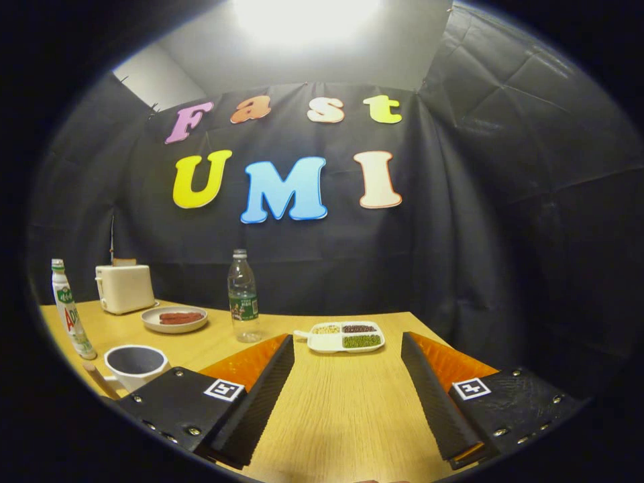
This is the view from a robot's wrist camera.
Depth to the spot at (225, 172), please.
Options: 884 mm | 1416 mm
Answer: 884 mm
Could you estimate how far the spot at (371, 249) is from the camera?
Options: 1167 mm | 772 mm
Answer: 772 mm
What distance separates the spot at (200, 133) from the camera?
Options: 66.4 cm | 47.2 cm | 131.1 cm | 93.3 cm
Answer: 93.3 cm
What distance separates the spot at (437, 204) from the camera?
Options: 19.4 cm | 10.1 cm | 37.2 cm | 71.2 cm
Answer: 71.2 cm
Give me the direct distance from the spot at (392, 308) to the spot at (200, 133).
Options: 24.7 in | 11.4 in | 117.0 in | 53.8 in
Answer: 53.8 in
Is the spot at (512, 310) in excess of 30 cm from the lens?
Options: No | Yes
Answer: Yes
